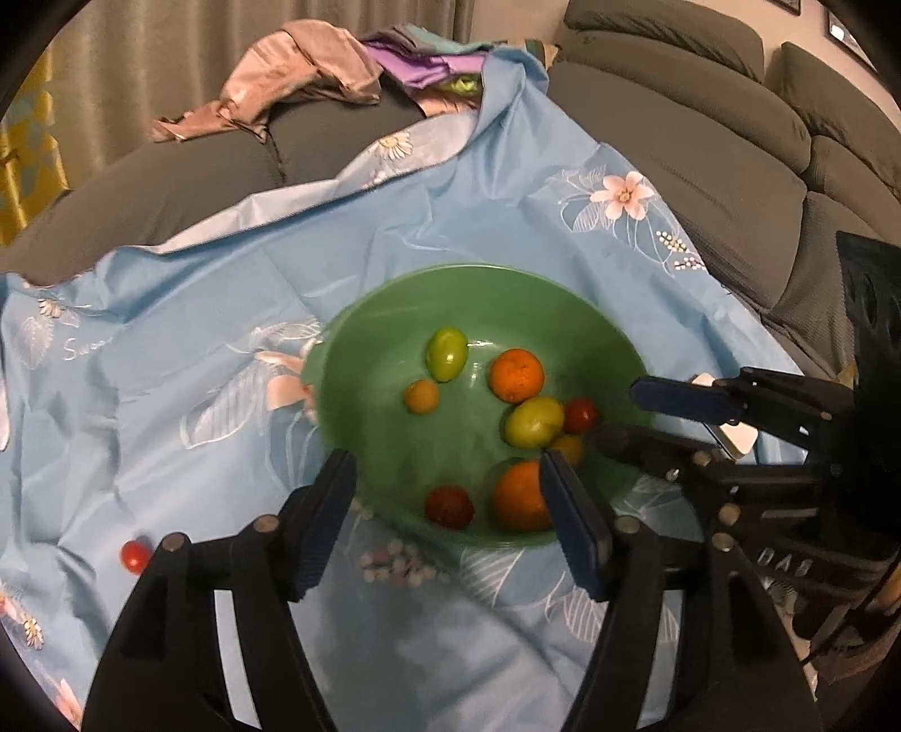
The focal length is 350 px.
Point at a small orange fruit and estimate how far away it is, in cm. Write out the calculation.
Position in the image: (421, 396)
Edge pixels: (402, 396), (439, 396)
Span in pixels = 439 − 402 = 37 px
Actual span ≈ 2.7 cm
Depth = focal length × actual span ÷ span in pixels = 350 × 2.7 ÷ 37 = 25.5 cm
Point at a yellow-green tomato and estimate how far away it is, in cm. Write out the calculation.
Position in the image: (534, 421)
Edge pixels: (504, 423), (563, 423)
Span in pixels = 563 − 504 = 59 px
Actual span ≈ 4.1 cm
Depth = focal length × actual span ÷ span in pixels = 350 × 4.1 ÷ 59 = 24.3 cm
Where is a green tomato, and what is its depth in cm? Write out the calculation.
Position in the image: (446, 353)
Edge pixels: (447, 327), (447, 382)
Span in pixels = 382 − 327 = 55 px
Actual span ≈ 4.3 cm
Depth = focal length × actual span ÷ span in pixels = 350 × 4.3 ÷ 55 = 27.4 cm
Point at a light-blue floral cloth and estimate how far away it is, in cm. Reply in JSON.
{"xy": [169, 316], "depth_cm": 31.6}
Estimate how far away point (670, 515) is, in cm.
20.3
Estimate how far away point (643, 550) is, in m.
0.06
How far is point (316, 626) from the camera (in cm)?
15.5
